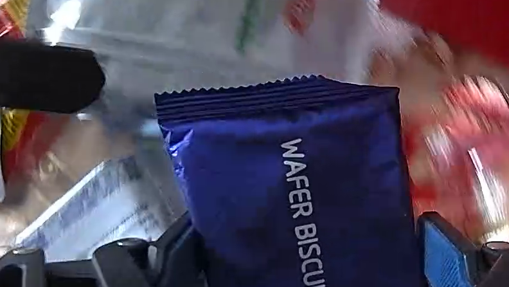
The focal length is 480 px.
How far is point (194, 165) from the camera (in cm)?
12.1
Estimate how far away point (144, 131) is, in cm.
17.0
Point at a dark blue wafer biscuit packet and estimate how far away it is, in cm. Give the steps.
Location: (301, 195)
Endpoints: (201, 238), (410, 201)
Size in pixels = √((410 - 201)² + (238 - 201)²) = 212 px
Actual size ≈ 5.5 cm
Distance = focal length × actual size / size in pixels = 480 × 5.5 / 212 = 12.5 cm
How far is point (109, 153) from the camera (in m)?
0.183
